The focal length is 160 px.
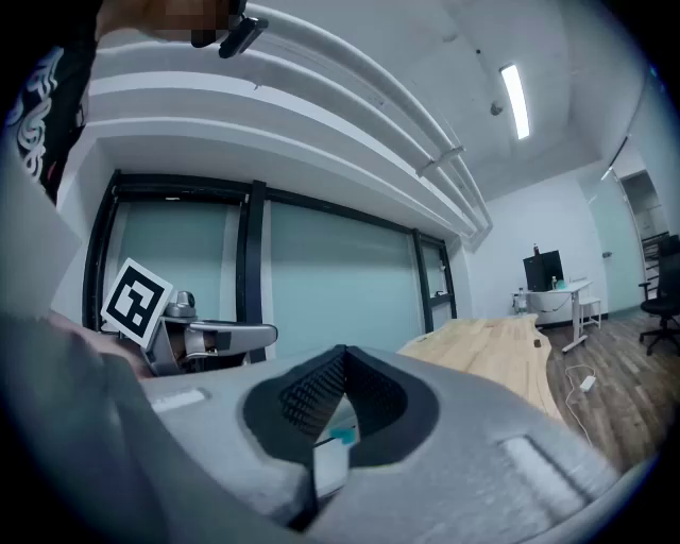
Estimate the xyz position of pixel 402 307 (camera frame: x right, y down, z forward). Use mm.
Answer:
(594, 396, 1542)

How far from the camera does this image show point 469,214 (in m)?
1.942

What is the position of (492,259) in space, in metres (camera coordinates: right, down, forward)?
(2.891, -0.165, 2.455)

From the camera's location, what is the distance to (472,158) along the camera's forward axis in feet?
7.404

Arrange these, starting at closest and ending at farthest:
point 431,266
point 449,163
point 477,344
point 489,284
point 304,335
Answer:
point 477,344 → point 304,335 → point 449,163 → point 431,266 → point 489,284

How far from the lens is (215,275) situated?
739 millimetres

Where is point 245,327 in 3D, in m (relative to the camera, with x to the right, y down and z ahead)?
(-0.112, 0.069, 0.163)

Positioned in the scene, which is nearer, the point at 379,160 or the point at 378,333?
the point at 379,160

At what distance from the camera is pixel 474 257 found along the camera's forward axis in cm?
276.0

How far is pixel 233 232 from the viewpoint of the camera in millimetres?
825

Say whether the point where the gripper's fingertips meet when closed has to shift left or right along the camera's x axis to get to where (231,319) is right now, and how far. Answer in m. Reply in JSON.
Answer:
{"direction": "left", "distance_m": 0.592}

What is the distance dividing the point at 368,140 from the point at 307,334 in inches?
54.38

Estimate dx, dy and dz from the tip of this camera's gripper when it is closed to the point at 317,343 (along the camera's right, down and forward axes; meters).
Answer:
(-0.163, 0.441, 0.883)

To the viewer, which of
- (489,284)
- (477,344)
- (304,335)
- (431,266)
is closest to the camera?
(477,344)

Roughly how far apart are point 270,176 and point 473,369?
137.2cm

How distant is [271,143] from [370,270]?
1145 mm

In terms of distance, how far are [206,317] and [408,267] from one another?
1.817 m

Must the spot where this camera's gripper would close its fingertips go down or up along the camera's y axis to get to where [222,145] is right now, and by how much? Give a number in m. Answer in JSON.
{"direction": "up", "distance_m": 0.635}

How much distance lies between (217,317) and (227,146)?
86.1 cm

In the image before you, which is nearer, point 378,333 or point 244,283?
point 244,283

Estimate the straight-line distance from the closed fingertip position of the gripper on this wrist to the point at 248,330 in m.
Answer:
0.119

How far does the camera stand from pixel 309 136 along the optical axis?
2.618 ft

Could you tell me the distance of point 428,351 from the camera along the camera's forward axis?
763 mm

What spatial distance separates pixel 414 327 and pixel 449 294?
3.361ft

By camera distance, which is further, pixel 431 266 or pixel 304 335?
pixel 431 266

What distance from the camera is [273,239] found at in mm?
959

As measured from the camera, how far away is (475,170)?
8.391ft
